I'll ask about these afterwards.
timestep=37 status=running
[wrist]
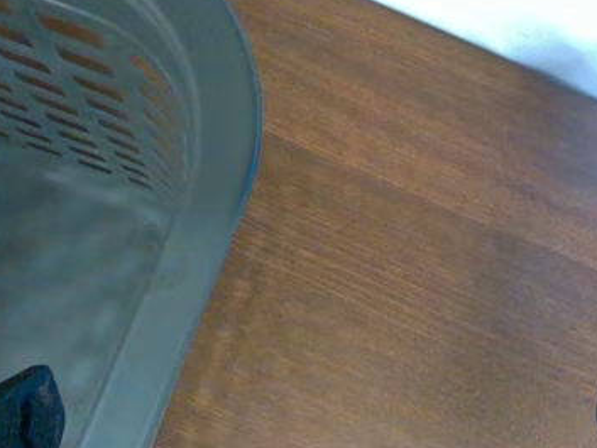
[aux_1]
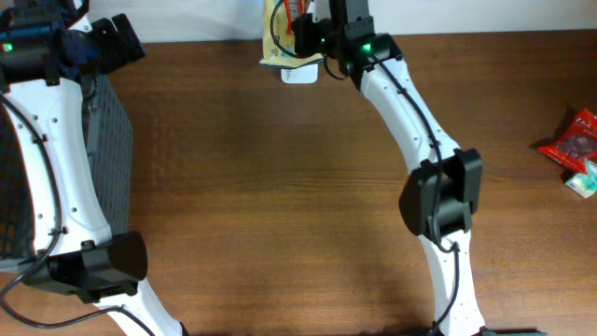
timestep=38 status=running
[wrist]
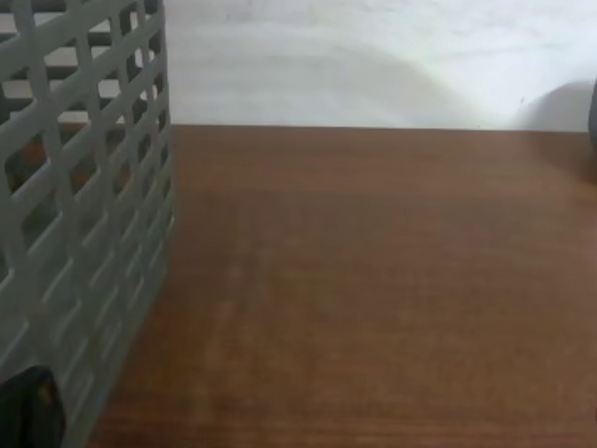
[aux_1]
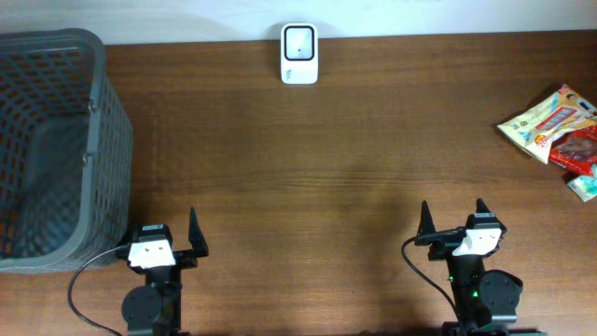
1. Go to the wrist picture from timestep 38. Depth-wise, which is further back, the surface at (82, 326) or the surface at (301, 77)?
The surface at (301, 77)
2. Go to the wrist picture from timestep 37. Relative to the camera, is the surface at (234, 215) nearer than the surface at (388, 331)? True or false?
True
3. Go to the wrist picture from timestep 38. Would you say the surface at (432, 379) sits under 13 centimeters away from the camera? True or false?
False
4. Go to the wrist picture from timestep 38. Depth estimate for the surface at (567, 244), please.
41.6 centimeters
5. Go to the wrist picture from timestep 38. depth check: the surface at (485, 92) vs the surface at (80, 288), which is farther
The surface at (485, 92)
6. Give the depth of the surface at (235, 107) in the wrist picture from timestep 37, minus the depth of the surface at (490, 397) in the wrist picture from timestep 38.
-14.1 centimeters
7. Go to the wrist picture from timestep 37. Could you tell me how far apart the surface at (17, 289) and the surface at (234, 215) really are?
30.1 centimeters
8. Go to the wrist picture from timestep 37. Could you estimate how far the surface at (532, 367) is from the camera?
43.1 centimeters
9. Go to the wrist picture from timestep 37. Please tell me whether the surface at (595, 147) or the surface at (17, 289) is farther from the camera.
The surface at (595, 147)
